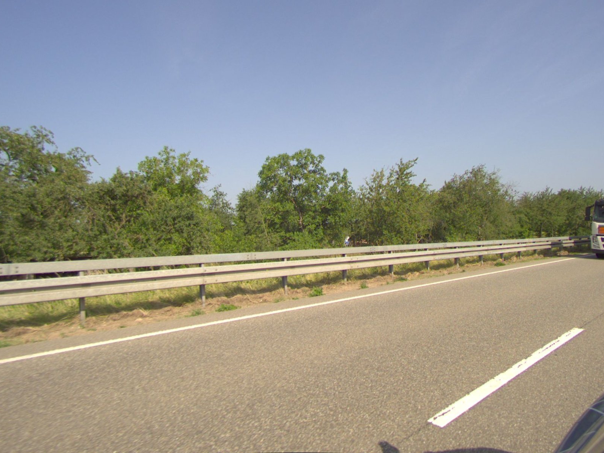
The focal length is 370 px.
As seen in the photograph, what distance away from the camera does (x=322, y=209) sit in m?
42.7

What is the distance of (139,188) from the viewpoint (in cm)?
2327

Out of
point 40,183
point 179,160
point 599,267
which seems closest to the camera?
point 599,267

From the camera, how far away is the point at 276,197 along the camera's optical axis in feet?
139

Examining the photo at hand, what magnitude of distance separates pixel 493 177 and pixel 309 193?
89.8ft

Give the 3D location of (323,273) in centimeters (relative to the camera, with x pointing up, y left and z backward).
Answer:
(-116, -55, -971)

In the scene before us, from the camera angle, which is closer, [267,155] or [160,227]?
[160,227]

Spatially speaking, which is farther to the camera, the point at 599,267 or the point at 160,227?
the point at 160,227

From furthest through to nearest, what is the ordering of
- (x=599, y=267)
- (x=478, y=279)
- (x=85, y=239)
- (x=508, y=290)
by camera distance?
(x=85, y=239), (x=599, y=267), (x=478, y=279), (x=508, y=290)

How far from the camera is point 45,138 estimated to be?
85.3 feet

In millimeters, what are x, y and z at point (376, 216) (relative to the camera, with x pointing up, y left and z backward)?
(946, -7411, -37233)

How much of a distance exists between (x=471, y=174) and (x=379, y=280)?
4893cm

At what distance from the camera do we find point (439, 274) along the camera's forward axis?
1139 cm

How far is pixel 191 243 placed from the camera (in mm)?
21696

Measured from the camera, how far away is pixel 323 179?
144 feet

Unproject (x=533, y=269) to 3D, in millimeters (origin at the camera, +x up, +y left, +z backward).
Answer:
(-1367, -7642, -12457)

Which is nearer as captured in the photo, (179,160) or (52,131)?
(52,131)

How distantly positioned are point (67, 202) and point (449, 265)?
67.7 ft

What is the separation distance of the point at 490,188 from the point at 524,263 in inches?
1657

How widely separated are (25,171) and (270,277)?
78.5 ft

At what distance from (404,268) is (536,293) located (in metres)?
4.34

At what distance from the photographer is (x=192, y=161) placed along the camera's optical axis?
1206 inches

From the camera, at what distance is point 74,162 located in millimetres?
28916
